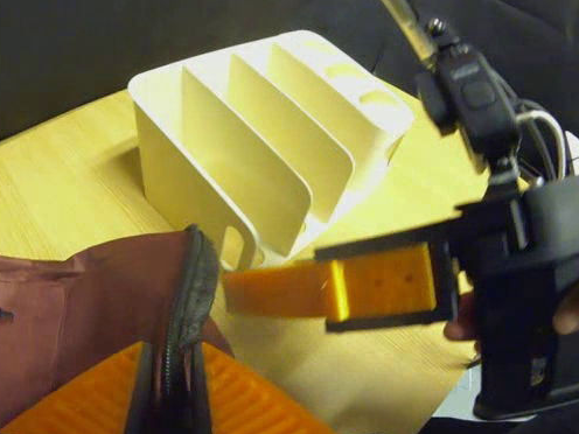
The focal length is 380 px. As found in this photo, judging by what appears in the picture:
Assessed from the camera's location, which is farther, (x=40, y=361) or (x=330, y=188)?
(x=330, y=188)

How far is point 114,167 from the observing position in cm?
51.8

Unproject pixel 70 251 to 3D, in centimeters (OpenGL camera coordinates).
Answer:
(-27.4, -5.3, -41.3)

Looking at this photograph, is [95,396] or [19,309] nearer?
[95,396]

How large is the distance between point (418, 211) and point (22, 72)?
669 mm

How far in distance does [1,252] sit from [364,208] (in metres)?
0.53

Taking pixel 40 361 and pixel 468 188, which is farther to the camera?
pixel 468 188

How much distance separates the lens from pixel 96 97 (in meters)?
0.58

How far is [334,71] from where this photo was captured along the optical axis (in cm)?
53.4

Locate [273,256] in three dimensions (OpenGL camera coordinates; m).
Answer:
(-0.019, -0.057, -0.479)

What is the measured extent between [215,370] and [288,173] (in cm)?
30.6

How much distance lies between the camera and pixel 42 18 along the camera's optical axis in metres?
0.36

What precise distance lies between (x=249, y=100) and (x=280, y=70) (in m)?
0.09

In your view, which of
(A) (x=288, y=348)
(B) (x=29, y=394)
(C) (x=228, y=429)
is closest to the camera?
(C) (x=228, y=429)

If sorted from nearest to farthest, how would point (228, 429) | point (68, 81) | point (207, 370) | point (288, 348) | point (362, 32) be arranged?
point (228, 429)
point (207, 370)
point (288, 348)
point (68, 81)
point (362, 32)

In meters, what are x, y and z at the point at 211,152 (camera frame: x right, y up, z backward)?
(-0.100, 0.097, -0.477)

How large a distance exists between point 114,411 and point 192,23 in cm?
70.4

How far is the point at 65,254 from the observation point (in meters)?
0.41

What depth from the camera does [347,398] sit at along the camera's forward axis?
38.0cm

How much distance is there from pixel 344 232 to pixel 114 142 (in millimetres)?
397

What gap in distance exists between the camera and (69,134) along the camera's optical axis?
53.8 cm

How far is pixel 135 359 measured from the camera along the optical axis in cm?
11.2

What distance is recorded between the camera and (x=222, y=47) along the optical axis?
727 mm
